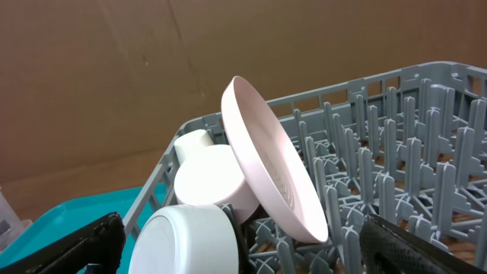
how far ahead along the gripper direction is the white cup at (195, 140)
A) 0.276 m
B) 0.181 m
A)
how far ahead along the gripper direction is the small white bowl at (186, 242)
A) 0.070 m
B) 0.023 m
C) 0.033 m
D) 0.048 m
A)
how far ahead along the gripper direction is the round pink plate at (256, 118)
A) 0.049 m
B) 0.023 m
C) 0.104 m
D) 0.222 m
D)
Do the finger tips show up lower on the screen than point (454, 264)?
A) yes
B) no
B)
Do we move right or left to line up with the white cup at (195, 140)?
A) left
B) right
A)
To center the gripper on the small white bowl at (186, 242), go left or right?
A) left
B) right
A)
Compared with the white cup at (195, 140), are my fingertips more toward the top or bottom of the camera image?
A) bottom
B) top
A)
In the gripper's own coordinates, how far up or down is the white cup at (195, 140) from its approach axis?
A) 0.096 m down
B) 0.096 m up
A)
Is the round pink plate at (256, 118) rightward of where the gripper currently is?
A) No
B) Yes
B)
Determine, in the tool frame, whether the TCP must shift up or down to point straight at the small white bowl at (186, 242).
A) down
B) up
A)
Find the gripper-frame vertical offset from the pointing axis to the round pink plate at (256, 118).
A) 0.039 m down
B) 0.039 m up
A)
